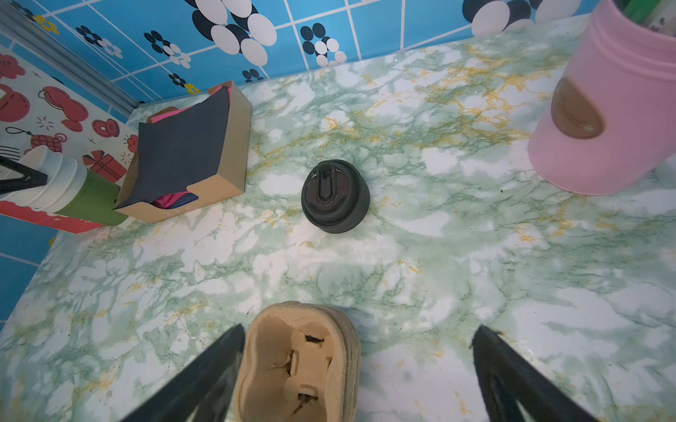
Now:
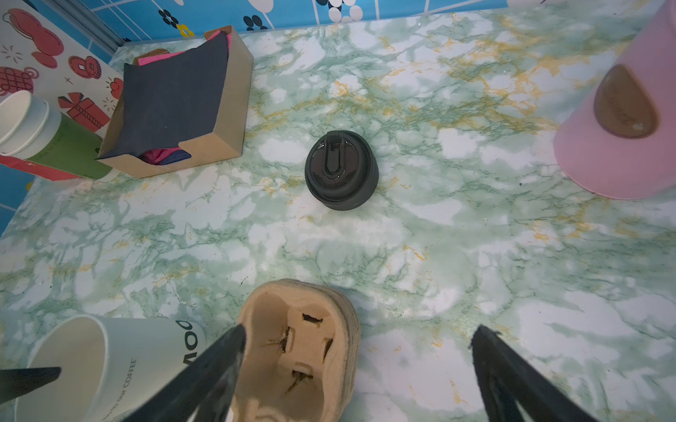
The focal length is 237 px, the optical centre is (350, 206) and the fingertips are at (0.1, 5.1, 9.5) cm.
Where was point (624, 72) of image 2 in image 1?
[568, 83]
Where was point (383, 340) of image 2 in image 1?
[386, 356]
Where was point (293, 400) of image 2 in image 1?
[298, 420]
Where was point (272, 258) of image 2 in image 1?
[276, 285]
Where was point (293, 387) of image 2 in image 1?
[298, 409]
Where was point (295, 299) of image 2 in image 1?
[295, 318]
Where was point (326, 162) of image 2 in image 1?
[320, 190]
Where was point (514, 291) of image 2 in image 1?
[507, 293]
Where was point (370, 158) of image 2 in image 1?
[360, 181]
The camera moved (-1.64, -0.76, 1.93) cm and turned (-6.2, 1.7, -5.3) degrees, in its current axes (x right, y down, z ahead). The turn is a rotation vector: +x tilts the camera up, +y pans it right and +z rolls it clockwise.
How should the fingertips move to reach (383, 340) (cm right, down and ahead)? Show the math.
Match in image 1: (386, 356)
Lens distortion: small
With the camera's turn undone = (386, 356) rotated by (6.2, -1.7, 5.3) degrees = (365, 324)
Disparity in x = 365 − 383 = -18 px
Pixels from centre = 365 − 350 = 15 px
Depth = (focal length × move right − pixels from centre × move ahead) / disparity = (237 × (-1.64) − 15 × 1.93) / (-18) = (-388.68 − 28.95) / (-18) = -417.63 / (-18) = 23.2 cm
Right of the camera ≈ 3.2 cm
Down from the camera ≈ 12.3 cm
Offset = (right, down, depth) − fingertips = (3.2, 12.3, 23.2) − (0.1, 5.1, 9.5) = (3.1, 7.2, 13.7) cm
Between the fingers? no
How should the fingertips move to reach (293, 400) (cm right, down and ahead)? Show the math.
Match in image 1: (298, 420)
Lens distortion: small
With the camera's turn undone = (298, 420) rotated by (6.2, -1.7, 5.3) degrees = (278, 373)
Disparity in y = 373 − 400 = -27 px
Pixels from centre = 373 − 206 = 167 px
Depth = (focal length × move down − pixels from centre × move ahead) / disparity = (237 × (-0.76) − 167 × 1.93) / (-27) = (-180.12 − 322.31) / (-27) = -502.43 / (-27) = 18.6 cm
Right of the camera ≈ -4.6 cm
Down from the camera ≈ 14.3 cm
Offset = (right, down, depth) − fingertips = (-4.6, 14.3, 18.6) − (0.1, 5.1, 9.5) = (-4.7, 9.2, 9.1) cm
Between the fingers? no
